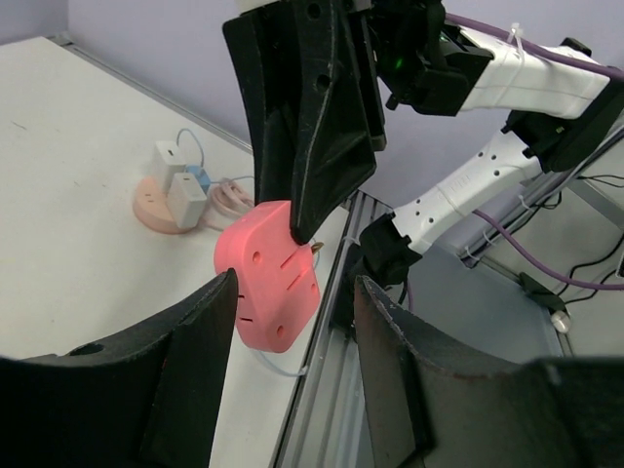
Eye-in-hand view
After going 50 cm forward, am I still short of the plug near (168, 163)?

no

Robot self-check: advance 3 cm in gripper direction; still short of the pink adapter near (278, 287)?

no

Is the plug near (168, 163) to the gripper's left or to its right?

left

